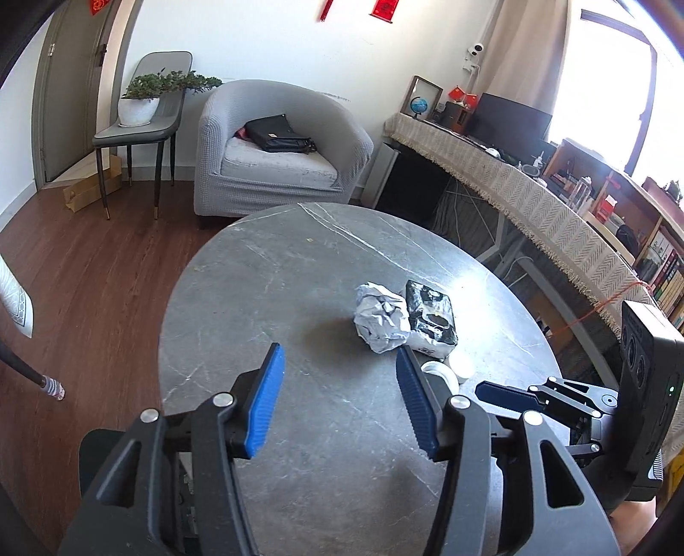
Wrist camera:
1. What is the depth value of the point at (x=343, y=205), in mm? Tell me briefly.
The camera sees the point at (x=343, y=205) at a depth of 404 millimeters.
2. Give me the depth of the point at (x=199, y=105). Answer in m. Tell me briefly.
The z-distance from the camera to the point at (x=199, y=105) is 1.044 meters.
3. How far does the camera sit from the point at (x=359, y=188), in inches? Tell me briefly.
Along the camera's viewing axis, the point at (x=359, y=188) is 68.1 inches out.
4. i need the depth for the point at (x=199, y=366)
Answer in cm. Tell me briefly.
The depth of the point at (x=199, y=366) is 15.3 centimeters.
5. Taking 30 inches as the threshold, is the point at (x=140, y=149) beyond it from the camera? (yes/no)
yes
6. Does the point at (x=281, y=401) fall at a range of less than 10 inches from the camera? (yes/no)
yes
